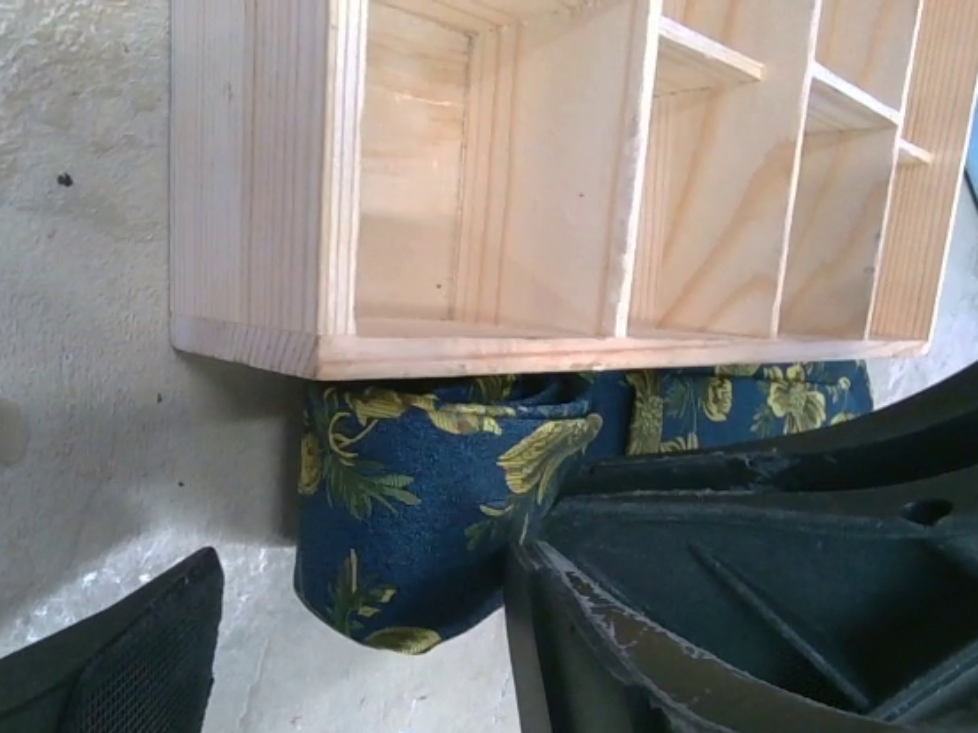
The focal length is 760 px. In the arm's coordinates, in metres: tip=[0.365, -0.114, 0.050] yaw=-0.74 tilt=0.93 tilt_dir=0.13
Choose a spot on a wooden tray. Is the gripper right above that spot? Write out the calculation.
Wooden tray: pixel (500, 185)
Spot straight below the gripper: (375, 561)
Offset right in the image ≈ 0.056 m
Offset up in the image ≈ 0.078 m
Image right, in the arm's axes = (cos(yaw), sin(yaw)) = (cos(-0.74), sin(-0.74)) = (0.738, -0.674)
Image up, in the arm's axes = (-sin(yaw), cos(yaw)) = (0.674, 0.738)
Move = offset right · image right + offset up · image up = 0.056 · (0.738, -0.674) + 0.078 · (0.674, 0.738) = (0.094, 0.020) m
New position = tip + move = (0.365, -0.114) + (0.094, 0.020) = (0.459, -0.094) m
Distance to move = √(0.094² + 0.020²) = 0.096 m
Lined up (within 0.02 m)? 0.096 ≥ 0.02, so no
